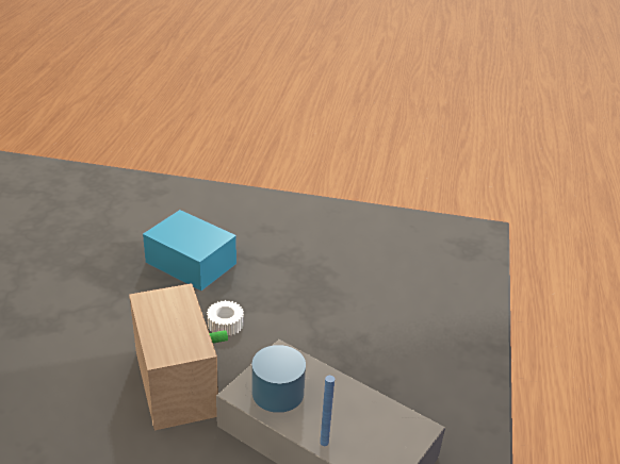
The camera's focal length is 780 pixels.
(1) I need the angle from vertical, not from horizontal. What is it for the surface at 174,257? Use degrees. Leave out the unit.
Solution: 1
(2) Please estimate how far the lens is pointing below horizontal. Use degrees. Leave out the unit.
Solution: 35
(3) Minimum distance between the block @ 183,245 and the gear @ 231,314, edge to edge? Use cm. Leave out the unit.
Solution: 3.2
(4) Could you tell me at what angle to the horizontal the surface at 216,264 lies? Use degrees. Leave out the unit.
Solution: 90
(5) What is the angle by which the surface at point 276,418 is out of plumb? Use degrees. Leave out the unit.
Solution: 90
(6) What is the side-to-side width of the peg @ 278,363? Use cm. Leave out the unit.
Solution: 3.4
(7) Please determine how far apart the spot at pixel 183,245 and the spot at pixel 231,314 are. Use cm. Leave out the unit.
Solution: 7.5
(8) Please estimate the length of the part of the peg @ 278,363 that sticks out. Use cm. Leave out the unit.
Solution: 2.7
